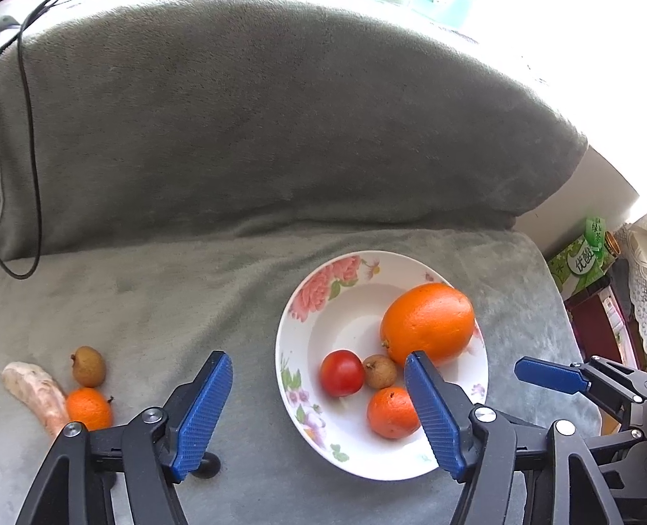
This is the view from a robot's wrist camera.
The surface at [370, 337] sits 23.5 cm from the camera.
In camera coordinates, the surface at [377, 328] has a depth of 24.0 cm.
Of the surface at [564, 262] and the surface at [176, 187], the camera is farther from the surface at [564, 262].
